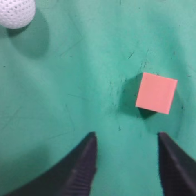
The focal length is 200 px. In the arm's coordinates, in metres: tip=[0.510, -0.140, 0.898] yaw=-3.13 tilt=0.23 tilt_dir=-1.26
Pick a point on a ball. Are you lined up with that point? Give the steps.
Ball: at (14, 12)
Spot straight below the gripper: (129, 99)
Error right in the picture ~ -0.095 m
Error up in the picture ~ 0.078 m
Picture right, in the arm's axes = (cos(yaw), sin(yaw)) = (cos(-3.13), sin(-3.13)) = (-1.000, -0.012)
Picture up, in the arm's axes = (-sin(yaw), cos(yaw)) = (0.012, -1.000)
Move = error right * picture right + error up * picture up = -0.095 * (-1.000, -0.012) + 0.078 * (0.012, -1.000) = (0.096, -0.077) m
New position = tip + move = (0.510, -0.140) + (0.096, -0.077) = (0.606, -0.217) m
Length of the move = sqrt(0.096**2 + (-0.077)**2) = 0.123 m
Lined up (within 0.02 m)? 0.123 >= 0.02, so no
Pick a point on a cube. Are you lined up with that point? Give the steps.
Cube: at (156, 92)
Spot straight below the gripper: (129, 99)
Error right in the picture ~ 0.023 m
Error up in the picture ~ 0.014 m
Picture right, in the arm's axes = (cos(yaw), sin(yaw)) = (cos(-3.13), sin(-3.13)) = (-1.000, -0.012)
Picture up, in the arm's axes = (-sin(yaw), cos(yaw)) = (0.012, -1.000)
Move = error right * picture right + error up * picture up = 0.023 * (-1.000, -0.012) + 0.014 * (0.012, -1.000) = (-0.023, -0.014) m
New position = tip + move = (0.510, -0.140) + (-0.023, -0.014) = (0.487, -0.154) m
Length of the move = sqrt((-0.023)**2 + (-0.014)**2) = 0.027 m
Lined up (within 0.02 m)? 0.027 >= 0.02, so no
